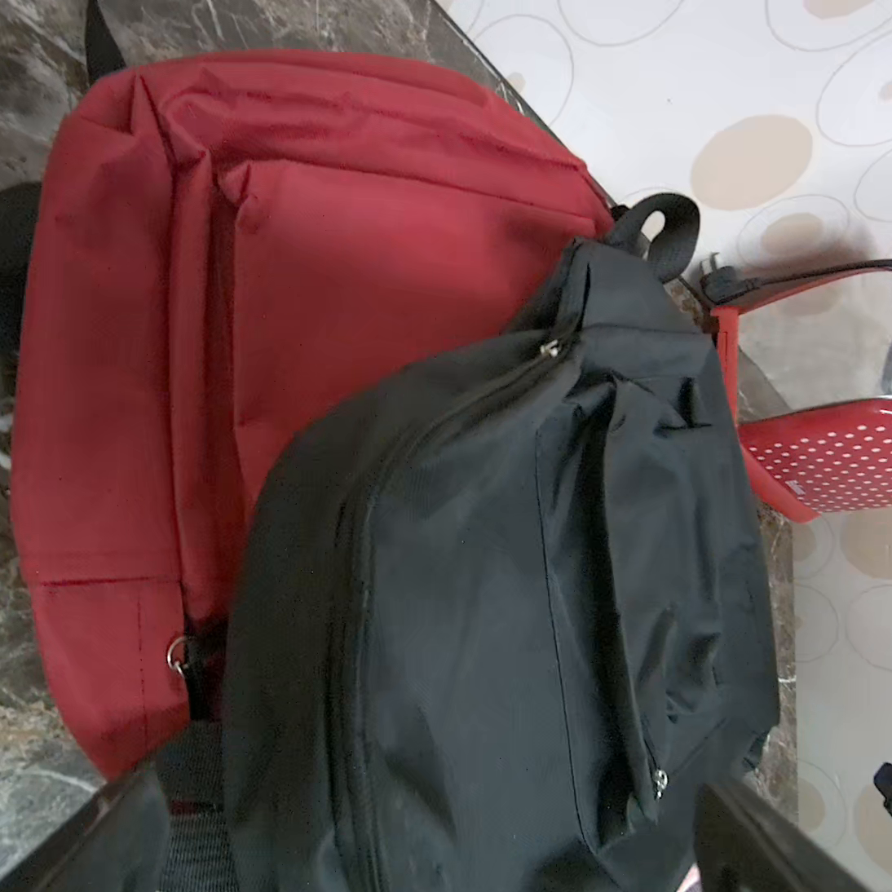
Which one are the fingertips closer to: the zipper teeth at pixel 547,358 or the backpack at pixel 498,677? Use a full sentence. When the zipper teeth at pixel 547,358 and the backpack at pixel 498,677 are compared by distance to the fingertips, the closer is the backpack.
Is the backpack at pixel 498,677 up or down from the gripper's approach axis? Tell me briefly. Move the gripper down.
